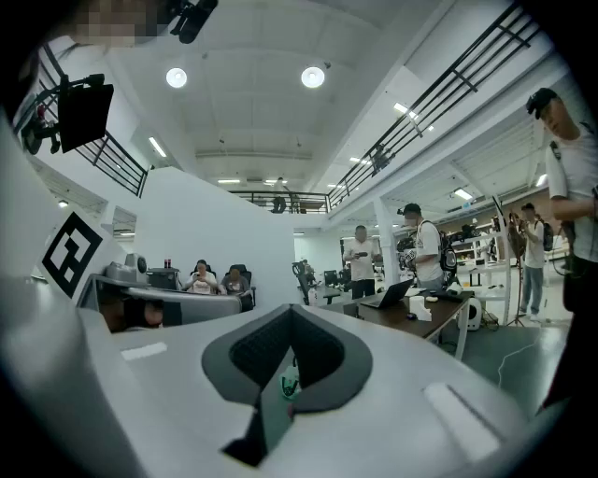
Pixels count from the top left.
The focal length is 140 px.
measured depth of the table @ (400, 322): 61cm
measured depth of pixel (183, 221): 246cm
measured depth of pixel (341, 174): 690cm
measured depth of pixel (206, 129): 403cm
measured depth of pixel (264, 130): 453cm
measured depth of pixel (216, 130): 417cm
